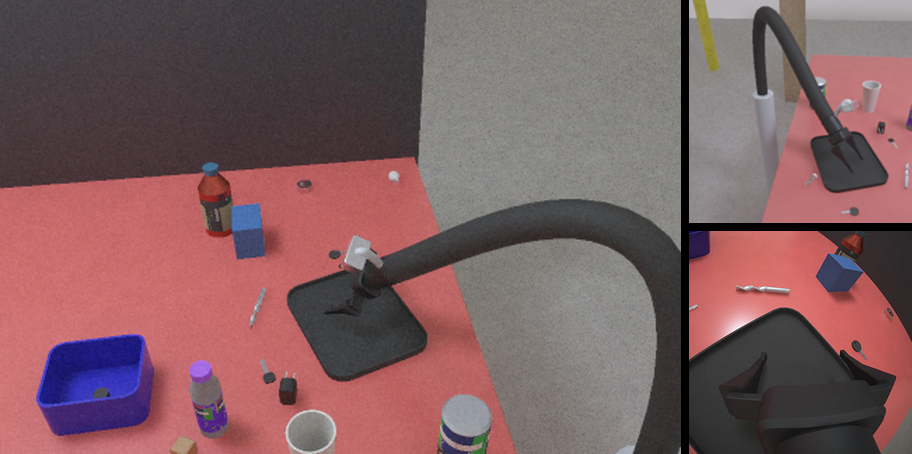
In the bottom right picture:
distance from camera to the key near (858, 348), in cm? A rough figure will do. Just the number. 24
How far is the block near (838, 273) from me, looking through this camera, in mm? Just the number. 245
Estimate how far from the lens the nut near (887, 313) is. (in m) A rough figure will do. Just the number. 0.35
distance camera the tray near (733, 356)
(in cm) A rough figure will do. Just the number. 15
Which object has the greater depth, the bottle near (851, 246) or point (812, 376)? bottle near (851, 246)
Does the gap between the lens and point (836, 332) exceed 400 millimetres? No.
